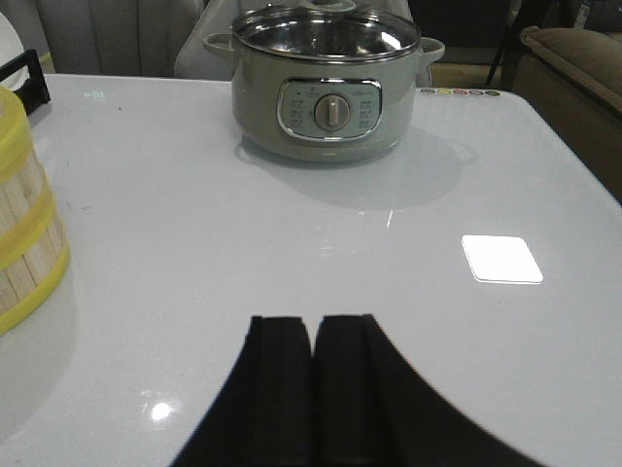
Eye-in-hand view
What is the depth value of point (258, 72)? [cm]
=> 55.8
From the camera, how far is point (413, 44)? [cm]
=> 57.3
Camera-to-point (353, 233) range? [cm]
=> 50.5
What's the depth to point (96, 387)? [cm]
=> 35.1
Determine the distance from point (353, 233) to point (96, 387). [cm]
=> 27.6
